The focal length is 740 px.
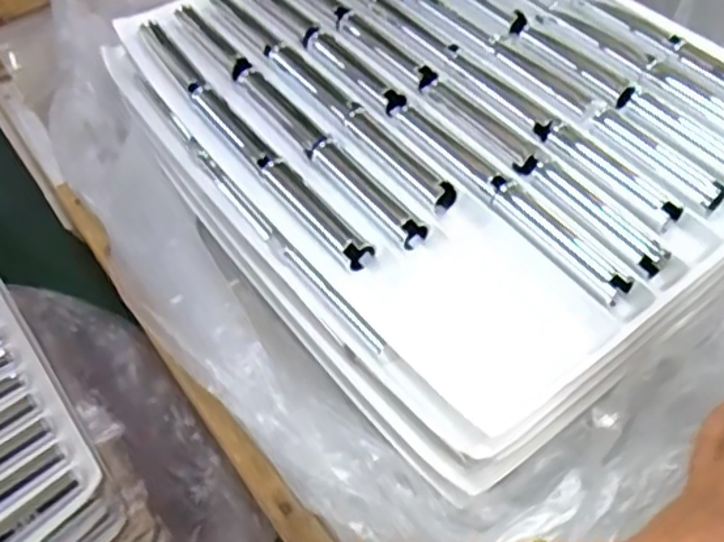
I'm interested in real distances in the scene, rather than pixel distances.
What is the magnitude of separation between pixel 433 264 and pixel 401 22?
213mm

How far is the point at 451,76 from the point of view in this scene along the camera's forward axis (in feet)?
1.62

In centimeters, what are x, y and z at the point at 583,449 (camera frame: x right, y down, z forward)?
(12.4, 10.0, 40.8)

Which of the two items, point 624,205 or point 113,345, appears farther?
point 113,345

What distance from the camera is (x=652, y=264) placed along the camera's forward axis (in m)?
0.39

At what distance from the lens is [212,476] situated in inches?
30.82

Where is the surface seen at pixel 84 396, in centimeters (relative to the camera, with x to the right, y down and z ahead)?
(-26.3, 11.9, 74.1)

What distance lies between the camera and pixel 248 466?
17.51 inches

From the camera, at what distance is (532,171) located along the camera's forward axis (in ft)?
1.43

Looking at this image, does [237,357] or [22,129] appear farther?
[22,129]

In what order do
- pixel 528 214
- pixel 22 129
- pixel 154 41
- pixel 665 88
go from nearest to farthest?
pixel 528 214, pixel 665 88, pixel 154 41, pixel 22 129

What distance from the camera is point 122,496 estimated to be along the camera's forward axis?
674 millimetres

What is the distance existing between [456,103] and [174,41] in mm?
222

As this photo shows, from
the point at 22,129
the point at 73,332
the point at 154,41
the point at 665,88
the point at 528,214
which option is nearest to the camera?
the point at 528,214

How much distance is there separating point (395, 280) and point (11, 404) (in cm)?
41.0

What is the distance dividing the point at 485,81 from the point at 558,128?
6.5 centimetres

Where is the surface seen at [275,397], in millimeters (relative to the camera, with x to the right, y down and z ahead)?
(-48, 71, 425)

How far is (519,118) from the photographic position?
462mm

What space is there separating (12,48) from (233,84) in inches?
14.36

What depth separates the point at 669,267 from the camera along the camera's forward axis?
1.293ft

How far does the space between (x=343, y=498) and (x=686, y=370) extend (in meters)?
0.20

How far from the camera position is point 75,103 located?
63.8cm

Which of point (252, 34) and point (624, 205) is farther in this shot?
point (252, 34)
